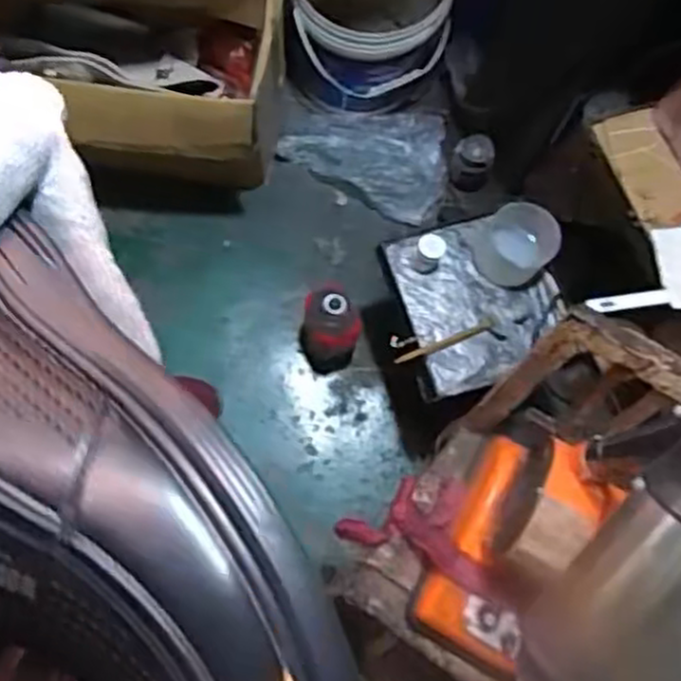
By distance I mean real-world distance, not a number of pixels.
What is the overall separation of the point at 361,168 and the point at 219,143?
1.098 ft

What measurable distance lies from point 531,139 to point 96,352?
1163mm

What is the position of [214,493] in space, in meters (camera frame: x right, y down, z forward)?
(-0.037, 0.044, 0.222)

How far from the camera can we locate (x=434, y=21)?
1.201 m

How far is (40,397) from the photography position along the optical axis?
0.236 metres

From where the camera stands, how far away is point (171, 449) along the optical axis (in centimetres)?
22.8

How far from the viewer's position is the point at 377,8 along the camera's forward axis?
58.84 inches

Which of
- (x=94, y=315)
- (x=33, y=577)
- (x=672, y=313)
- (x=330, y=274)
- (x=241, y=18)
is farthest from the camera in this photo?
(x=330, y=274)

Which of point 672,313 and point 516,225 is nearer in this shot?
point 672,313

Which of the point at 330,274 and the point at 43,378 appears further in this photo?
the point at 330,274

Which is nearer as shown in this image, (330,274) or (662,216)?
(662,216)

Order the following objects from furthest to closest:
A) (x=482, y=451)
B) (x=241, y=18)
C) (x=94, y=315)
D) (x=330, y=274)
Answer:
(x=330, y=274)
(x=241, y=18)
(x=482, y=451)
(x=94, y=315)

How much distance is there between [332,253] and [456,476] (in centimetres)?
53.7

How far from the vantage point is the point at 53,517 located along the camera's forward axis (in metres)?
0.219

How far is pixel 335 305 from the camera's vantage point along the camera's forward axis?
1.097 metres

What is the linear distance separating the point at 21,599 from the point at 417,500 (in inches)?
31.08

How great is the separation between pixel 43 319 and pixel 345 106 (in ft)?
4.100

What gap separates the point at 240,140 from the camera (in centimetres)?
108.6

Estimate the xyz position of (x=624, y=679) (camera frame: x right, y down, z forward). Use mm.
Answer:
(446, 534, 1335)

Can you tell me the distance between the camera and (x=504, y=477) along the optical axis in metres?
0.901

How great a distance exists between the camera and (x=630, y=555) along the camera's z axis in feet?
1.708

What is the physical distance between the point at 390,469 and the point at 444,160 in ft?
1.805

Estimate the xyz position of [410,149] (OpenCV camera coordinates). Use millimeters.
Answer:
(122, -344, 1348)
